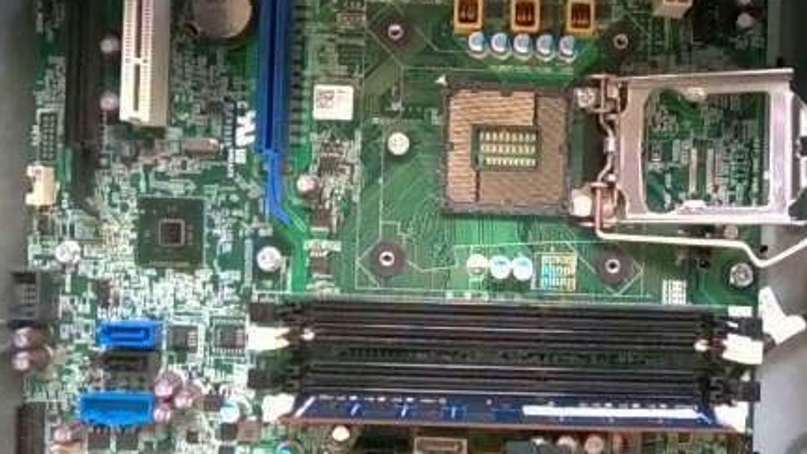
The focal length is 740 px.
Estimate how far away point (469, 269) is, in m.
0.246
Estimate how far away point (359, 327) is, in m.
0.241
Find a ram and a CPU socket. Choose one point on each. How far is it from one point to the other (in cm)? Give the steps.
Ram: at (503, 413), depth ≈ 22.8 cm
CPU socket: at (495, 146), depth ≈ 24.5 cm
Difference across the image ≈ 8.4 cm
Depth difference = 24.5 - 22.8 = 1.7 cm
Total distance = √(difference across the image² + depth difference²) = √(8.4² + 1.7²) = 8.6 cm
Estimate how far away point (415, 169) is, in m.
0.246
